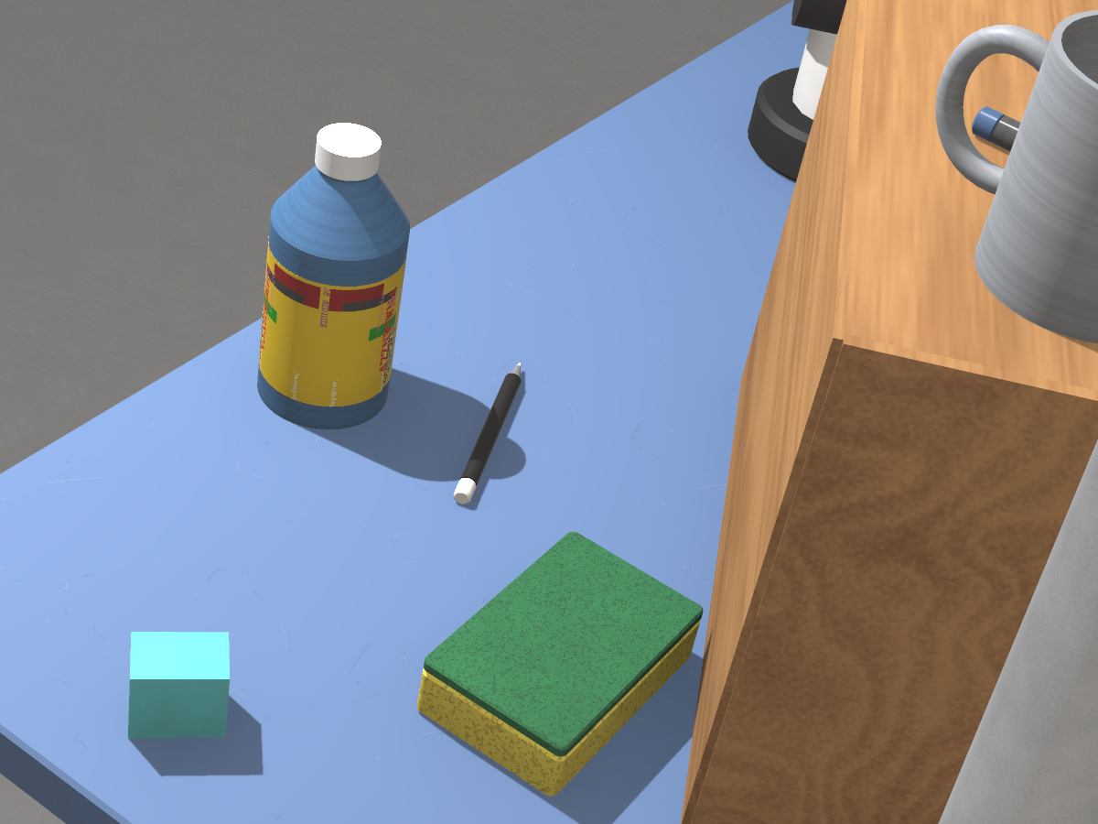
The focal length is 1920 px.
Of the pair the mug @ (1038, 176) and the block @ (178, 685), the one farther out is the block.
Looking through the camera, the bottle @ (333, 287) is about 907 mm away.
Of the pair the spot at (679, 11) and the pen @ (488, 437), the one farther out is the spot at (679, 11).
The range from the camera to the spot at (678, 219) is 1166 mm.
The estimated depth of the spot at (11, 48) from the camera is 2834 mm.
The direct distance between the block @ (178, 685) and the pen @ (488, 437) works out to 243 mm.
